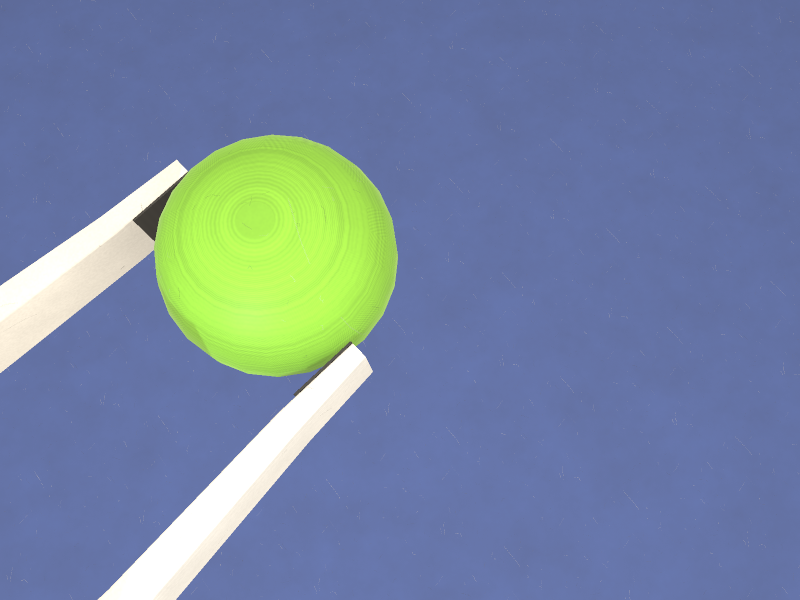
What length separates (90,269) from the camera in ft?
0.797

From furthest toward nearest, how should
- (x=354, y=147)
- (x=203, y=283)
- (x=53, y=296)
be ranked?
1. (x=354, y=147)
2. (x=53, y=296)
3. (x=203, y=283)

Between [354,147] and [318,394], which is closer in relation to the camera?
[318,394]

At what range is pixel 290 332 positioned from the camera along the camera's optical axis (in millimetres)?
216

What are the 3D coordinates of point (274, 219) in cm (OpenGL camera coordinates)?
(-3.0, 1.9, -21.2)

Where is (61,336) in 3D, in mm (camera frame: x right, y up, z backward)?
(-436, -47, -1150)

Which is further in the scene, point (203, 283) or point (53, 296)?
point (53, 296)

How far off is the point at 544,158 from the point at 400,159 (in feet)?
0.666

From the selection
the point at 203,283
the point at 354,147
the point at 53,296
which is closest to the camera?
the point at 203,283

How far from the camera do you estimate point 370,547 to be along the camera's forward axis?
104.3 centimetres

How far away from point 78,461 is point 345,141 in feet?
1.827

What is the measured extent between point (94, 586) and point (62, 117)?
661 millimetres

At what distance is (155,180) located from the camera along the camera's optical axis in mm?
241

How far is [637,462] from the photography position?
3.555ft

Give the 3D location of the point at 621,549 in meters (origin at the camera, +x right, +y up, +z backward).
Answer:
(0.258, -0.291, -1.042)

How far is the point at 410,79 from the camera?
1314 mm

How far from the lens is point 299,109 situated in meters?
1.292

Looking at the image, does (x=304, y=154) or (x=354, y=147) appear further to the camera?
(x=354, y=147)

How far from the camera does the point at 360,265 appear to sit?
21.9cm

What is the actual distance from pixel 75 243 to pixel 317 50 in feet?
3.793

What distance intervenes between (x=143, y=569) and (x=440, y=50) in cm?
121.0

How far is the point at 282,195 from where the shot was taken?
0.214m

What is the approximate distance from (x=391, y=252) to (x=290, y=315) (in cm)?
3.4
